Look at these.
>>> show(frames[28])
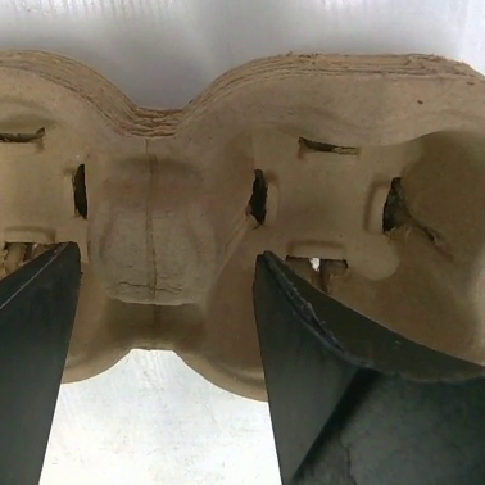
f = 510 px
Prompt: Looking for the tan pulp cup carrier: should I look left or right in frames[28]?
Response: Right.

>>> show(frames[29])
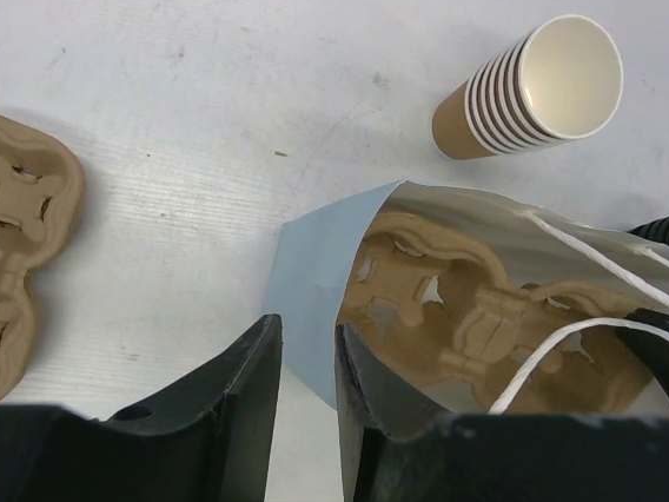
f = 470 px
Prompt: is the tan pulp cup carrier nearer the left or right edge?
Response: Left.

